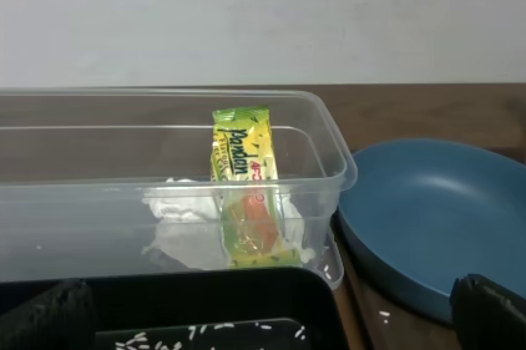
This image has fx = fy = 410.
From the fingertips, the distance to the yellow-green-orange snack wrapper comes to 22.3 centimeters.
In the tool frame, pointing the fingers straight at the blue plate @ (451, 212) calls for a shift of 16.8 centimeters to the right and 14.0 centimeters down.
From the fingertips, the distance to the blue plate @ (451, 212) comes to 32.6 centimeters.
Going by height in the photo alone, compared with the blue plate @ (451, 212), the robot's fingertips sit lower.
